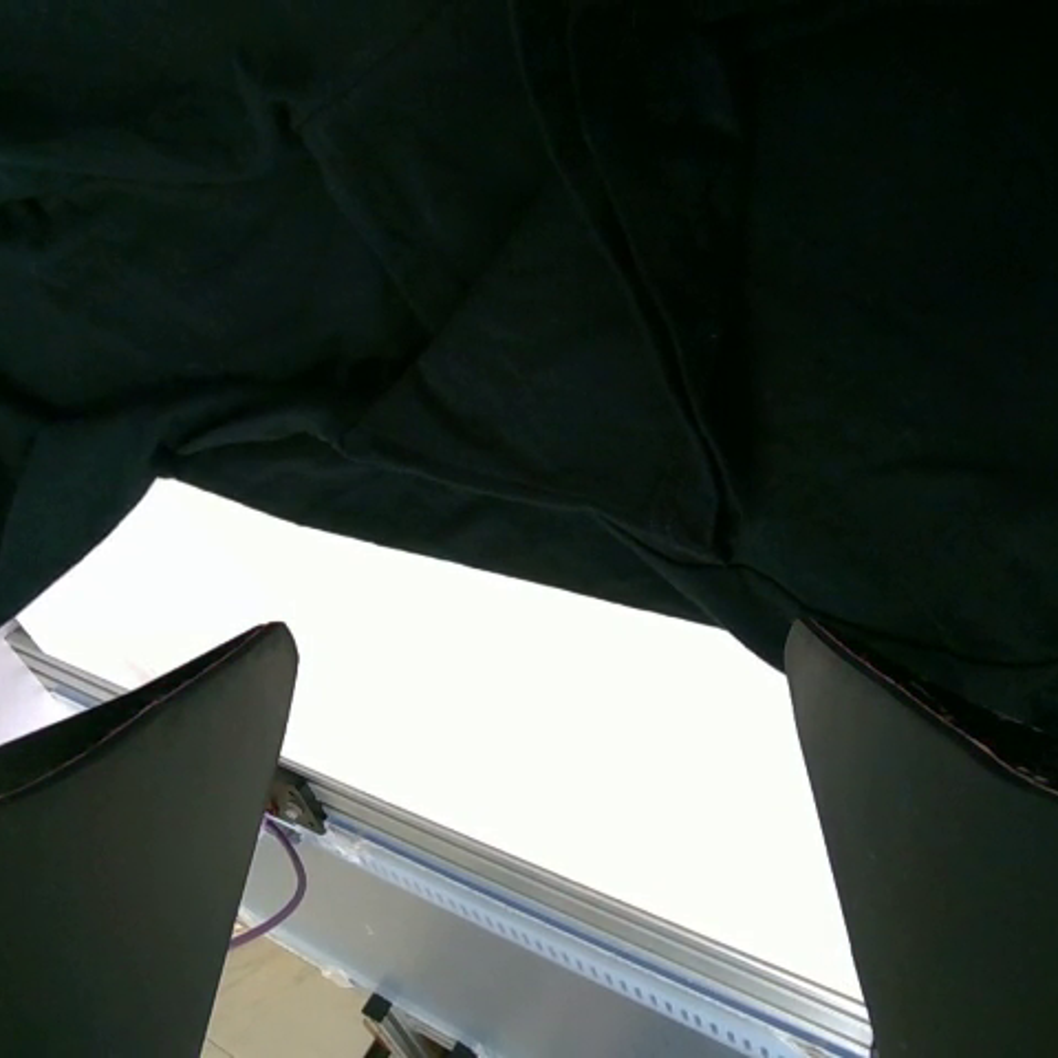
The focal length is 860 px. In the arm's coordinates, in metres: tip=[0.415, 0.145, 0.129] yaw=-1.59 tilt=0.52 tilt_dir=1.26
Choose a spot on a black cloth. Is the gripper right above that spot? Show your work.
Black cloth: at (746, 318)
Spot straight below the gripper: (687, 438)
Gap right in the picture ≈ 0.003 m
Gap up in the picture ≈ 0.020 m
Picture right, in the arm's axes = (cos(yaw), sin(yaw)) = (cos(-1.59), sin(-1.59)) = (-0.019, -1.000)
Picture up, in the arm's axes = (-sin(yaw), cos(yaw)) = (1.000, -0.019)
Move = gap right × picture right + gap up × picture up = 0.003 × (-0.019, -1.000) + 0.020 × (1.000, -0.019) = (0.020, -0.003) m
Goal = tip + move = (0.415, 0.145) + (0.020, -0.003) = (0.435, 0.142) m
Length of the move = √(0.020² + (-0.003)²) = 0.02022 m
Lined up (within 0.02 m)? 0.02022 ≥ 0.02, so no
